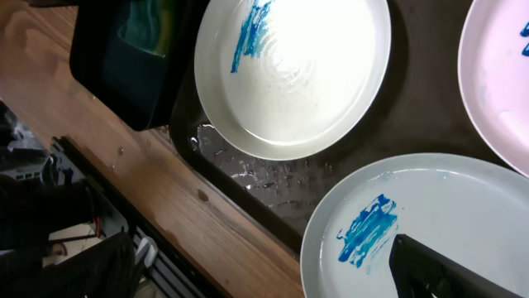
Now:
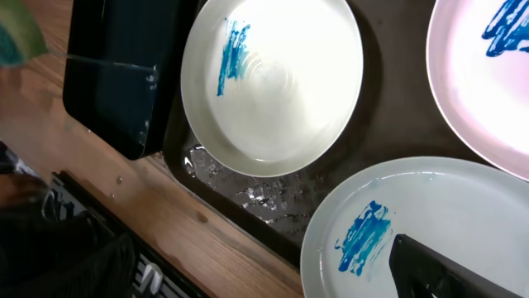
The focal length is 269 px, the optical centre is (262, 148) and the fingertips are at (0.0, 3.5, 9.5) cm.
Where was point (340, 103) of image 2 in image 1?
[358, 91]
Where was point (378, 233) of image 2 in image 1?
[382, 227]
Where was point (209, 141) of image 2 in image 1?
[218, 118]
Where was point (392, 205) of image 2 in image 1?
[400, 200]
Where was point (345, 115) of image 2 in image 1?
[363, 104]
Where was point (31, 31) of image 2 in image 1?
out of view
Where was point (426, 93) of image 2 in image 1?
[453, 89]
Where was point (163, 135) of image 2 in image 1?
[171, 109]
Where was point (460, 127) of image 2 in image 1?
[484, 128]
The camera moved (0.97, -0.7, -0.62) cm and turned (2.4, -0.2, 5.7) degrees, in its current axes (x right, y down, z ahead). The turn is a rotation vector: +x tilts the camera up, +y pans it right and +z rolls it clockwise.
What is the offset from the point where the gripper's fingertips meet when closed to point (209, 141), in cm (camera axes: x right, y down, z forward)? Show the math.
Match in image 1: (218, 118)
Lens distortion: small
With the camera's turn undone = (218, 118) rotated by (-2.4, 0.2, -5.7) degrees = (217, 134)
Disparity in x = 217 − 209 = 8 px, too small to triangulate
Depth ≈ 28.7 cm
Right of the camera = (x − centre x) × depth ÷ focal length = (209 − 262) × 28.7 ÷ 269 = -5.7 cm
Down from the camera = (y − centre y) × depth ÷ focal length = (141 − 148) × 28.7 ÷ 269 = -0.7 cm
Offset = (right, down, depth) − fingertips = (-5.7, -0.7, 28.7) − (0.0, 3.5, 9.5) = (-5.7, -4.2, 19.2) cm
Is that point where the fingertips would close? no
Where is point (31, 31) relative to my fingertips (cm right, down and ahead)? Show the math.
Match in image 1: out of view, so can't triangulate
Depth ≈ 20.7 cm
Right of the camera ≈ -17.9 cm
Down from the camera ≈ -9.1 cm
Offset = (right, down, depth) − fingertips = (-17.9, -9.1, 20.7) − (0.0, 3.5, 9.5) = (-17.9, -12.6, 11.2) cm
Is that point where the fingertips would close? no
